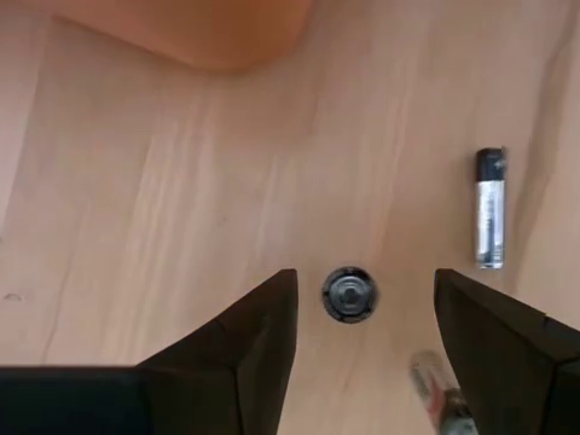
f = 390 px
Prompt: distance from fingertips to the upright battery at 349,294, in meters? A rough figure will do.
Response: roughly 0.01 m

